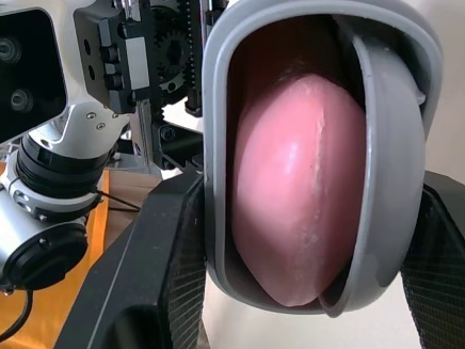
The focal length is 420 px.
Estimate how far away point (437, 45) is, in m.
0.071
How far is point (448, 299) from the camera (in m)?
0.066
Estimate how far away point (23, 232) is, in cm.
27.6
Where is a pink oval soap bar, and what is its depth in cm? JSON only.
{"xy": [301, 137], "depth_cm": 6.4}
